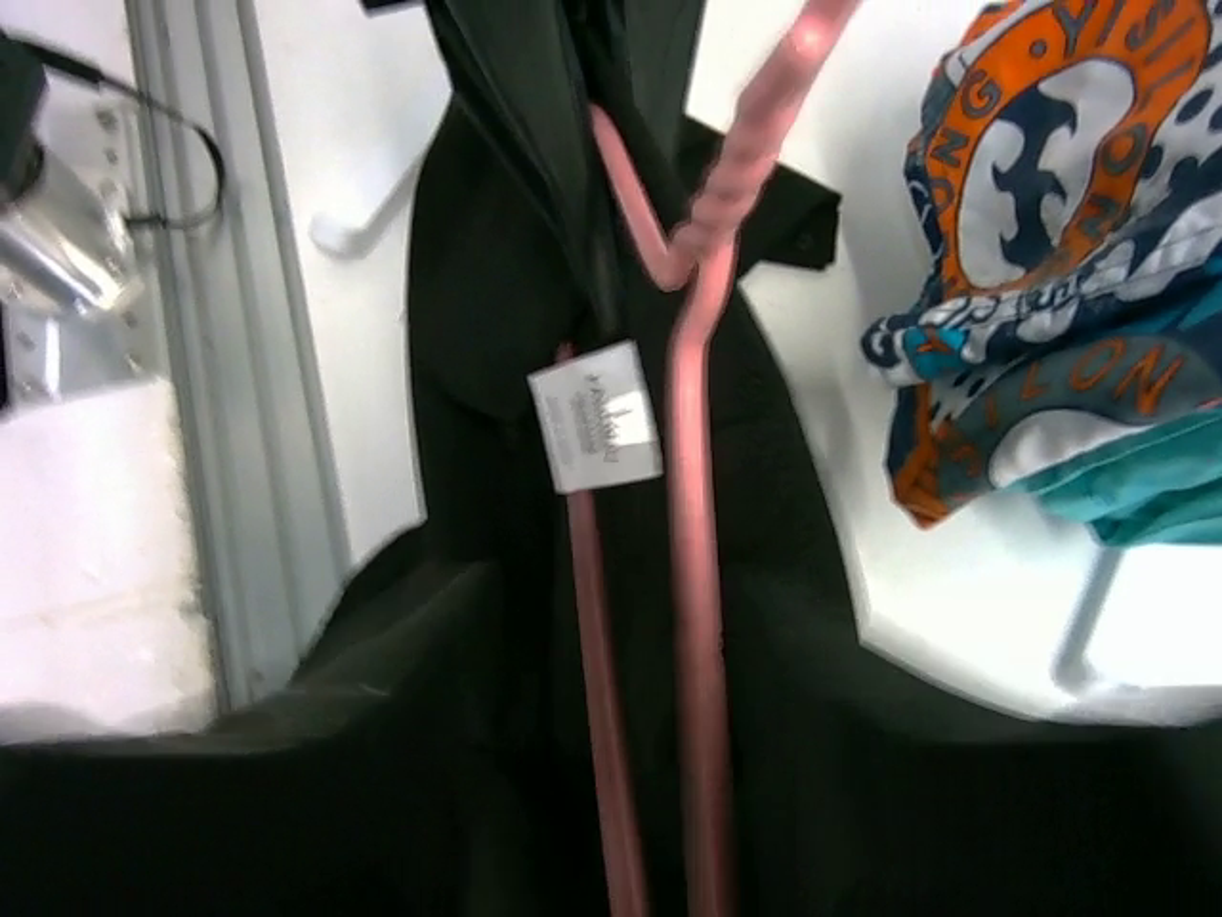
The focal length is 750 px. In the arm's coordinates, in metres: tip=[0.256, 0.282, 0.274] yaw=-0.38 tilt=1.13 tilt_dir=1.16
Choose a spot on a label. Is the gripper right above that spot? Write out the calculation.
Label: at (592, 400)
Where the gripper would land: (603, 601)
Error right in the picture ≈ -0.003 m
Error up in the picture ≈ 0.043 m
Picture right, in the arm's axes = (cos(yaw), sin(yaw)) = (cos(-0.38), sin(-0.38)) = (0.929, -0.371)
Picture up, in the arm's axes = (-sin(yaw), cos(yaw)) = (0.371, 0.929)
Move = error right · picture right + error up · picture up = -0.003 · (0.929, -0.371) + 0.043 · (0.371, 0.929) = (0.013, 0.041) m
Goal = tip + move = (0.256, 0.282) + (0.013, 0.041) = (0.269, 0.323) m
Distance to move = √(0.013² + 0.041²) = 0.043 m
Lined up (within 0.02 m)? 0.043 ≥ 0.02, so no
